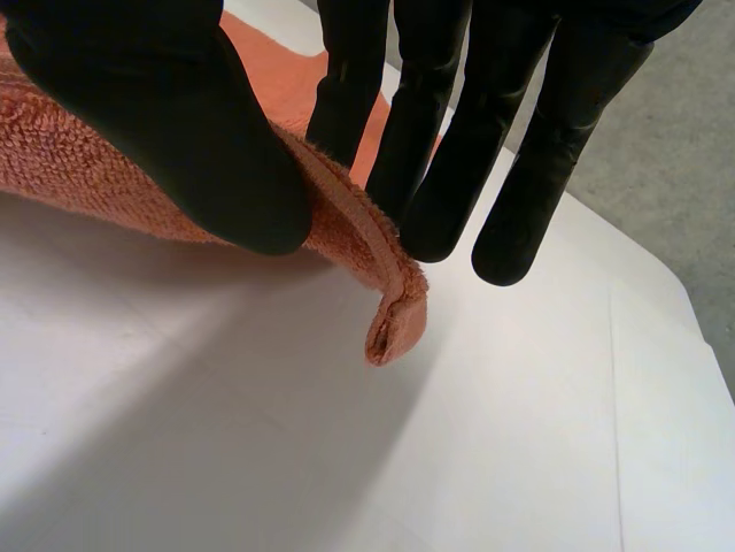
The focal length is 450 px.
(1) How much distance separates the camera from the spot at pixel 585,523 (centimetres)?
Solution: 20.5
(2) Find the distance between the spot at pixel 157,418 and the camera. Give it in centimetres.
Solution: 14.8
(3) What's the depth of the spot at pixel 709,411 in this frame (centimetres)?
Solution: 34.3
